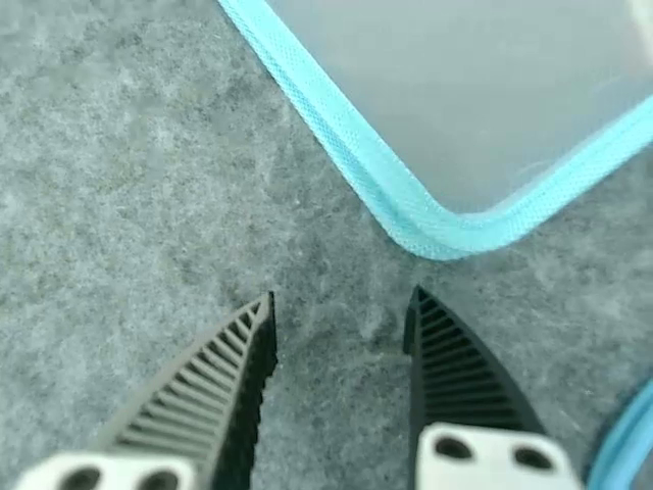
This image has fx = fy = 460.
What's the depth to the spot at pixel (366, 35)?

Approximately 15.7 centimeters

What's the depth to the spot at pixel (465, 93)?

Approximately 15.0 centimeters

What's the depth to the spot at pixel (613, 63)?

Approximately 14.7 centimeters

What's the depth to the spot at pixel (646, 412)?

Approximately 12.7 centimeters

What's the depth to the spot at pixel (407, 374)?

Approximately 13.5 centimeters

